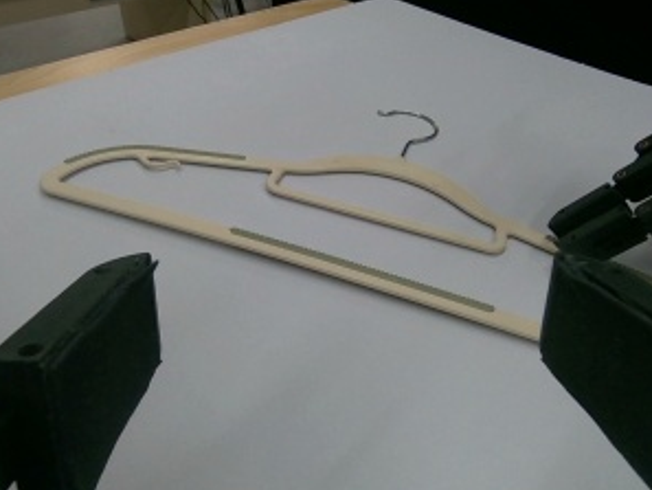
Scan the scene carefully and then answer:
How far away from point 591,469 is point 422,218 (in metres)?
0.159

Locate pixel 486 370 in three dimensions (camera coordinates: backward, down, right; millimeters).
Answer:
(-227, 59, 75)

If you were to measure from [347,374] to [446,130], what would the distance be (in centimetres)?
24.5

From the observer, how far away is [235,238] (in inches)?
10.85

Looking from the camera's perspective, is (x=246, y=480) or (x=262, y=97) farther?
(x=262, y=97)

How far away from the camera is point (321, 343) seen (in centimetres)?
22.9

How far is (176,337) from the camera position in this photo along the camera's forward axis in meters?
0.223

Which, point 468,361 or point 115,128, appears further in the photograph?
point 115,128

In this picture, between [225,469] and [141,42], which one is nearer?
[225,469]

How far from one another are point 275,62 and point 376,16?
18.6 cm

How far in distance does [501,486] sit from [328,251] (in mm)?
143

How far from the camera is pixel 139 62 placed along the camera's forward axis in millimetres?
435

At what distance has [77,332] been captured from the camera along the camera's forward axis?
0.068 metres

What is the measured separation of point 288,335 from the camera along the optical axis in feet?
0.758

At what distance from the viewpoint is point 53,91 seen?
38.4cm

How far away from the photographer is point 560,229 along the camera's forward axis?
0.294 meters

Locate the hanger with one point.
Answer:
(352, 264)

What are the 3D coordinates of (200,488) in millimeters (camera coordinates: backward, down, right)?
(-176, 92, -47)
